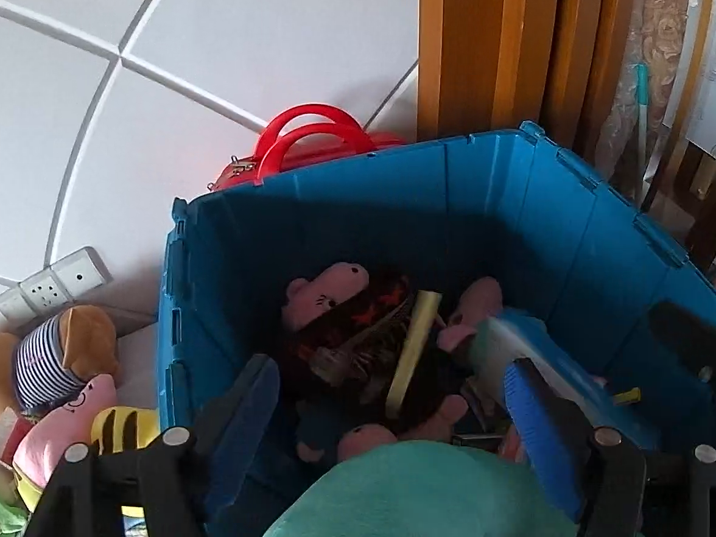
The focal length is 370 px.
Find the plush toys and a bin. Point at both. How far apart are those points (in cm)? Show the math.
Plush toys: pixel (329, 287), depth ≈ 40.3 cm
Bin: pixel (511, 217), depth ≈ 45.9 cm
Difference in the image plane ≈ 23.8 cm
Depth difference = 45.9 − 40.3 = 5.6 cm
Straight-line distance = √(difference in the image plane² + depth difference²) = √(23.8² + 5.6²) = 24.4 cm
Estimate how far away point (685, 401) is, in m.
0.24
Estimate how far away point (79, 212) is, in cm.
42.5
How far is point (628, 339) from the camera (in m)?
0.31
